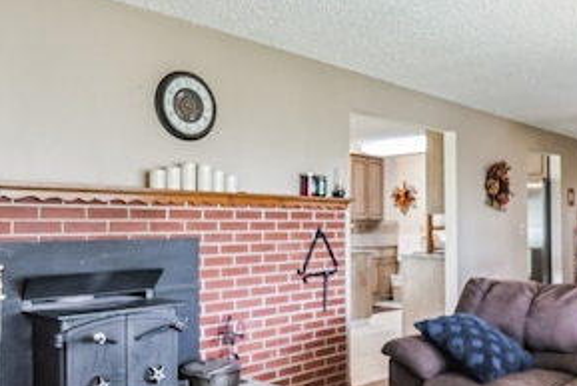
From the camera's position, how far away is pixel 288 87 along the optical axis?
4107 millimetres

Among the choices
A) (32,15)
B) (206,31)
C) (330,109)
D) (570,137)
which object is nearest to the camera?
(32,15)

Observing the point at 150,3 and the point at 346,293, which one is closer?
the point at 150,3

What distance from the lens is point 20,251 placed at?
9.57 feet

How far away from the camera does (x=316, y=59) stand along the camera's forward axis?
4.25 m

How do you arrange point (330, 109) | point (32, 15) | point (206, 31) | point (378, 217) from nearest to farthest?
point (32, 15)
point (206, 31)
point (330, 109)
point (378, 217)

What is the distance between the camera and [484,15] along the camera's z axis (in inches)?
127

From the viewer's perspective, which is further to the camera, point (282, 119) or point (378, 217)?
point (378, 217)

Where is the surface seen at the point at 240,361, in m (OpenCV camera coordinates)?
(-0.27, 1.02, 3.69)

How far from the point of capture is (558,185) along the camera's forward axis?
7.26 meters

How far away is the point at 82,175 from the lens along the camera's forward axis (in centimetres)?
318

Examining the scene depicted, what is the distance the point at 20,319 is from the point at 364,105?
9.08 feet

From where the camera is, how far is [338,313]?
14.0 ft

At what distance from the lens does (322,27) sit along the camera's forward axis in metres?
3.54

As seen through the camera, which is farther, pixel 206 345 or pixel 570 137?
pixel 570 137

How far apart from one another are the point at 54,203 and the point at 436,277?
3.63 metres

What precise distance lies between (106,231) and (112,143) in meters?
0.45

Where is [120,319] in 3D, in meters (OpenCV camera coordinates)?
(-0.74, 0.58, 2.87)

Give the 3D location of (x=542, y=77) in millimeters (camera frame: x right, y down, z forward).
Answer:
(1949, -887, 4456)

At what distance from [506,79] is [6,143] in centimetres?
340

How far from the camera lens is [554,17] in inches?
126

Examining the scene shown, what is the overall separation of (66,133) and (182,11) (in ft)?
2.94

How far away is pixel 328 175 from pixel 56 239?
1.89 metres
